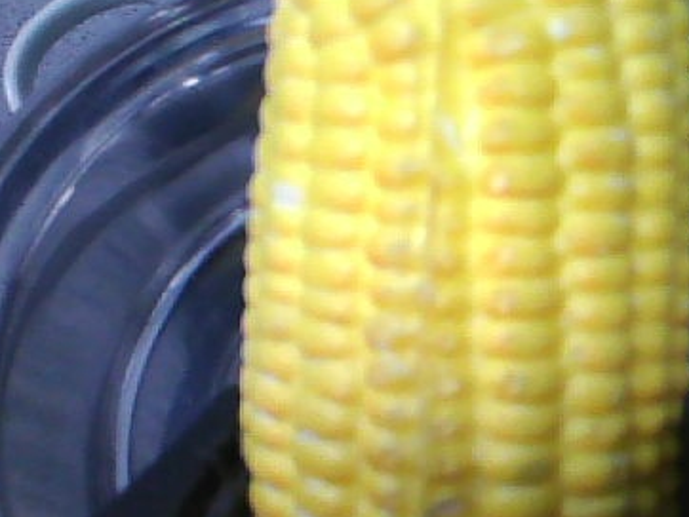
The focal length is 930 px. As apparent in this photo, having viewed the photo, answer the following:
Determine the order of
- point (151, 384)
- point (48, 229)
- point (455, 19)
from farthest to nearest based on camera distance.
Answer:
point (151, 384) > point (48, 229) > point (455, 19)

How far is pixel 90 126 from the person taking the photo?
0.879 ft

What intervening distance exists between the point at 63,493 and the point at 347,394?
20.3 centimetres

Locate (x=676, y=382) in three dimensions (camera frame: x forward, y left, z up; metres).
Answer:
(0.088, -0.032, -0.012)

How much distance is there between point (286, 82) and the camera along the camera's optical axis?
8.8cm

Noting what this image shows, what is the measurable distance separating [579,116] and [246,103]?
8.71 inches

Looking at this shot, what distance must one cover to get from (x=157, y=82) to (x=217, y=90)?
0.060ft

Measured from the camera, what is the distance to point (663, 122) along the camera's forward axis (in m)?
0.084

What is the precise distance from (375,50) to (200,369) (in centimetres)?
23.5

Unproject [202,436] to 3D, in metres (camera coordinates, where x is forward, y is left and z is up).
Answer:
(0.094, 0.014, -0.017)

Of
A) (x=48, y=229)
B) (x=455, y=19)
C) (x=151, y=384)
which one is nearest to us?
(x=455, y=19)

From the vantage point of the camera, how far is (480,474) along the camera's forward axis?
81mm

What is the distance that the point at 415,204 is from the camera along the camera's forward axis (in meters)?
0.080

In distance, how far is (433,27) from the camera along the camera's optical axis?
3.15 inches

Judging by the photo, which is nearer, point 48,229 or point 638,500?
point 638,500

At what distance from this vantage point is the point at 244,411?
92 mm

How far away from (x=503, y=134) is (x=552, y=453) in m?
0.028

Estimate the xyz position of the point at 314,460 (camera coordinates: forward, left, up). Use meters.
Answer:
(0.085, 0.002, -0.018)

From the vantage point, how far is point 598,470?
8.3 cm

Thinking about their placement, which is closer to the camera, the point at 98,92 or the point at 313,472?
the point at 313,472

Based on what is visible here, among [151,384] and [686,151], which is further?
[151,384]

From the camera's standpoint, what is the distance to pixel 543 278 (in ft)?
0.262

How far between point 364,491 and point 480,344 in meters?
0.016
